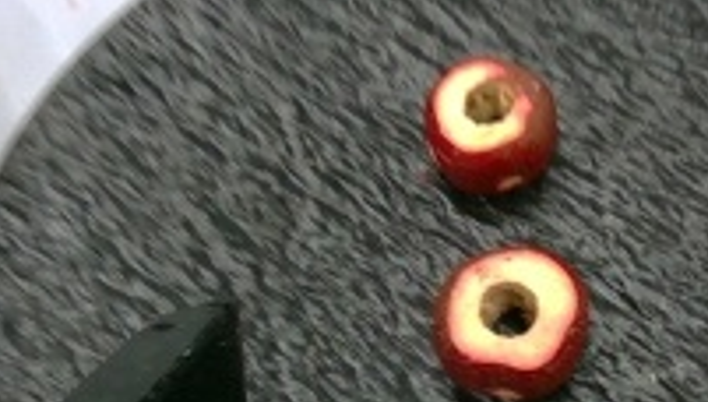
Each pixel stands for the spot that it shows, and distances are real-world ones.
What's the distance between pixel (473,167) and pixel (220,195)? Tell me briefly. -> About 2.5 inches.
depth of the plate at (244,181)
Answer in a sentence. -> The depth is 7.4 inches.
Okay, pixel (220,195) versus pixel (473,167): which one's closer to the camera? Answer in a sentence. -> It looks like pixel (473,167) is nearer.
